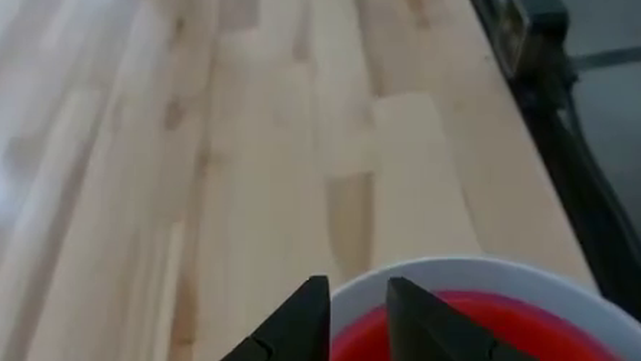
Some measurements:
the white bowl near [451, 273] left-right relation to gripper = right
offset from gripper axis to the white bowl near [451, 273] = right: 48mm / down: 32mm
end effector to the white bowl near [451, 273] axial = 81mm
